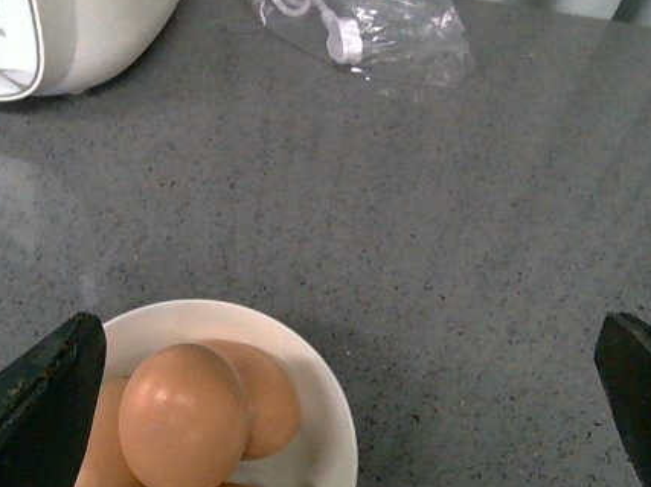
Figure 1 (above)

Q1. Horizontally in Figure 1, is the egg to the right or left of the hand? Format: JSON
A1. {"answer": "left"}

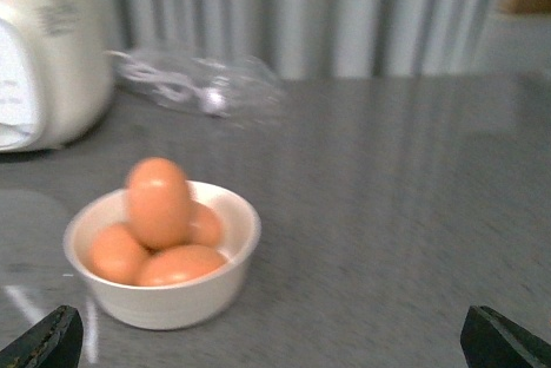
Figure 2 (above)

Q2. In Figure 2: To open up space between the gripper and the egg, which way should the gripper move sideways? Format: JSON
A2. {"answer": "right"}

